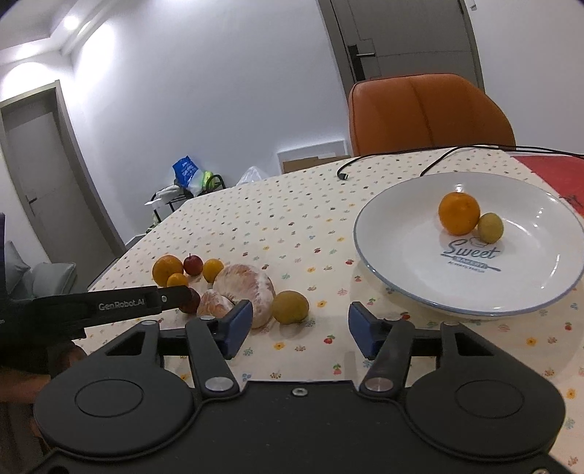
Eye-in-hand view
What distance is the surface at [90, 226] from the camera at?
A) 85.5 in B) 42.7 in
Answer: A
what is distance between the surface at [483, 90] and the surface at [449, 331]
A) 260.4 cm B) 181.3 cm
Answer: B
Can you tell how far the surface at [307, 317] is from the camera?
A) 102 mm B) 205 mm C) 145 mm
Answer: B
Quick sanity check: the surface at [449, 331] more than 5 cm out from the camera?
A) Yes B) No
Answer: A
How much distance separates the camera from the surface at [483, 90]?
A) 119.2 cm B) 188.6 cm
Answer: A
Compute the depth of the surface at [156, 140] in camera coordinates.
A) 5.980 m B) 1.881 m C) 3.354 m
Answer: B
